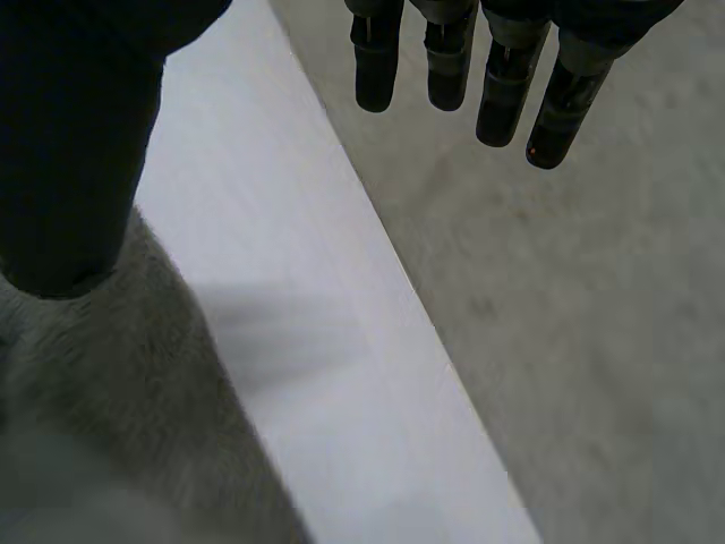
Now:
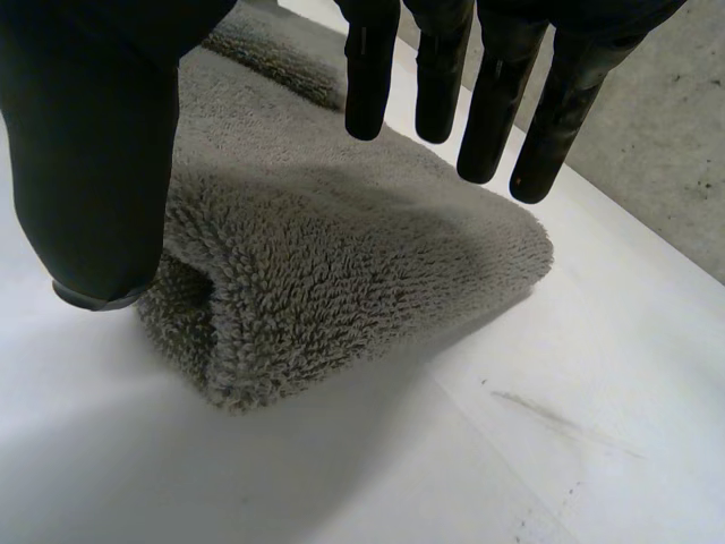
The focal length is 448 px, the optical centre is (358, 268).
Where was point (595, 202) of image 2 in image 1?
[382, 287]
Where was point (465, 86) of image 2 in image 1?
[331, 123]
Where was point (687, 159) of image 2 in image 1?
[481, 275]
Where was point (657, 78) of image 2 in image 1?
[482, 192]
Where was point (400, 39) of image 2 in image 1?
[291, 49]
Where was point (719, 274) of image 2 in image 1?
[472, 390]
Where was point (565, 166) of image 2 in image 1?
[385, 239]
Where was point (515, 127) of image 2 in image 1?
[358, 183]
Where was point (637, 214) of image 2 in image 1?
[429, 309]
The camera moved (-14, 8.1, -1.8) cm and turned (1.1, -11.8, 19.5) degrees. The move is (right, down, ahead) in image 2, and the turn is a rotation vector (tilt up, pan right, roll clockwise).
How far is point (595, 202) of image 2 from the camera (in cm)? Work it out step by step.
In image 1: (382, 287)
Lens distortion: small
Corrected for the turn = (382, 287) rotated by (-1.1, 11.8, -19.5) degrees = (482, 271)
Disparity in x = 482 - 595 = -113 px
Pixels from centre = 482 - 358 = 124 px
Depth = (focal length × move right - pixels from centre × move ahead) / disparity = (448 × (-14) - 124 × (-1.8)) / (-113) = (-6272 - (-223.2)) / (-113) = -6048.8 / (-113) = 53.5 cm
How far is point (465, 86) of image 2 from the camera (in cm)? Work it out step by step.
In image 1: (331, 123)
Lens distortion: small
Corrected for the turn = (331, 123) rotated by (-1.1, 11.8, -19.5) degrees = (376, 134)
Disparity in x = 376 - 465 = -89 px
Pixels from centre = 376 - 358 = 18 px
Depth = (focal length × move right - pixels from centre × move ahead) / disparity = (448 × (-14) - 18 × (-1.8)) / (-89) = (-6272 - (-32.4)) / (-89) = -6239.6 / (-89) = 70.1 cm
